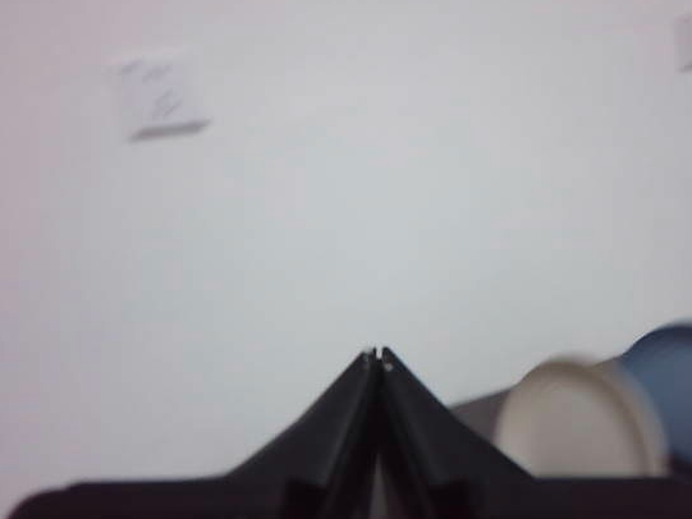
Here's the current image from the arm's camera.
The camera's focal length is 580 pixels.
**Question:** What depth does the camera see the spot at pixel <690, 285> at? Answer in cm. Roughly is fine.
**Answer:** 97 cm

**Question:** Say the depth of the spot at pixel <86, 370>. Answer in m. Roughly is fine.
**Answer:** 0.74 m

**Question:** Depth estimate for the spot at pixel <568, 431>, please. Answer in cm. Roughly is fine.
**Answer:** 56 cm

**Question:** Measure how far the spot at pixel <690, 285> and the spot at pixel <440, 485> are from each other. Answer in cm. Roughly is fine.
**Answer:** 107 cm

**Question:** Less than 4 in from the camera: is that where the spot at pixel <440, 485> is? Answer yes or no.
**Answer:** yes

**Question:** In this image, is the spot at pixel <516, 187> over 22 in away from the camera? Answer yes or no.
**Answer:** yes

